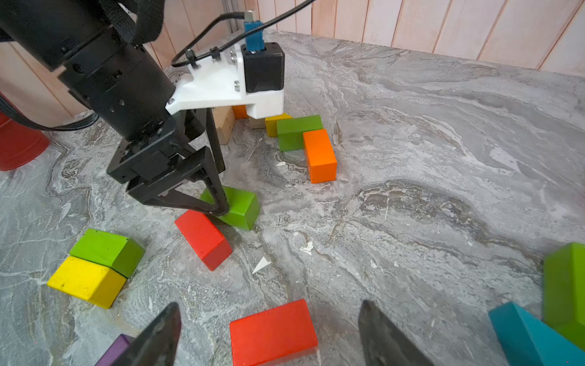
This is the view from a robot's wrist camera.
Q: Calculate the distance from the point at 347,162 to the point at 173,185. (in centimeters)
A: 20.9 centimeters
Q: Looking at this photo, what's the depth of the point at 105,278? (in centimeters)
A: 19.6 centimeters
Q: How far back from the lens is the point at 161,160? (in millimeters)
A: 156 millimeters
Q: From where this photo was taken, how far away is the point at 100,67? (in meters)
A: 0.129 meters
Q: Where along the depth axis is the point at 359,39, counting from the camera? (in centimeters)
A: 53.6 centimeters
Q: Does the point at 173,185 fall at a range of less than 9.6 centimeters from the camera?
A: no
